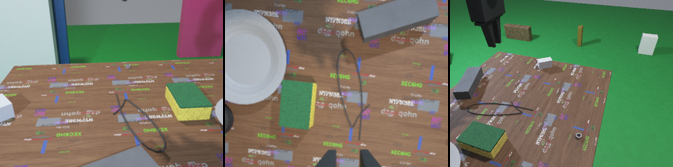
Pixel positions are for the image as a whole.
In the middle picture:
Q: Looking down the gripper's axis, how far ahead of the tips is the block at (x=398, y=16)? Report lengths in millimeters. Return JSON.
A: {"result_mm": 201}
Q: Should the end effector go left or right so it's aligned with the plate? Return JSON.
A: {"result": "left"}
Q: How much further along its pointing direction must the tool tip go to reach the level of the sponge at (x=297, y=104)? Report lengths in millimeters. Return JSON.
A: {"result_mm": 208}
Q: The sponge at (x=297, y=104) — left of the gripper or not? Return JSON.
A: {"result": true}
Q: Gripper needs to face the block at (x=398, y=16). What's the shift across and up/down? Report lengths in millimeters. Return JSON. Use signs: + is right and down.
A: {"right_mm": 104, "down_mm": -204}
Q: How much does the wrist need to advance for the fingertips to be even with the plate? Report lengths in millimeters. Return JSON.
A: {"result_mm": 253}
